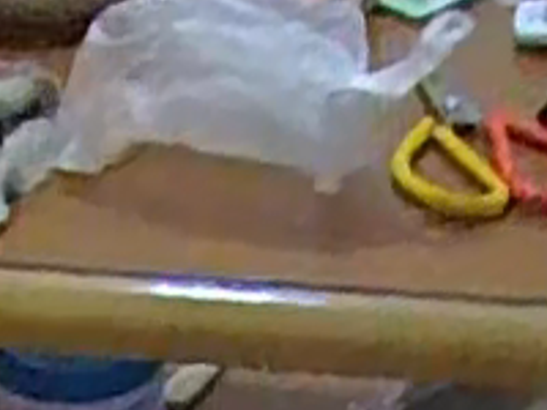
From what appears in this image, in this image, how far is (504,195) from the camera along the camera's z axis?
2.726 ft

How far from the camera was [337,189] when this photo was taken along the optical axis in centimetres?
85.4

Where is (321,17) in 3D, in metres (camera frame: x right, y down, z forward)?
(0.023, -0.092, 0.817)

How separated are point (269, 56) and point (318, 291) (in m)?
0.122

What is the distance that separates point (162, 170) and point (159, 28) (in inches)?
2.91

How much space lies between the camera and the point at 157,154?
32.87 inches

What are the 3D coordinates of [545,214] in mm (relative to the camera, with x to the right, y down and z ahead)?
(136, 5, 835)

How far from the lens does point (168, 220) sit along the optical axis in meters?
0.822

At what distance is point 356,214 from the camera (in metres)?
0.857

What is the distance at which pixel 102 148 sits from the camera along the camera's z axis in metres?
0.834

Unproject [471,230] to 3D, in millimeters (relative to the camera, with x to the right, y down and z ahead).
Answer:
(96, 13, 808)

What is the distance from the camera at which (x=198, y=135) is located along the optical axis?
2.744ft

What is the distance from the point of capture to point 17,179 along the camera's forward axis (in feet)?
2.691

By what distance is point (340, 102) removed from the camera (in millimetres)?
810
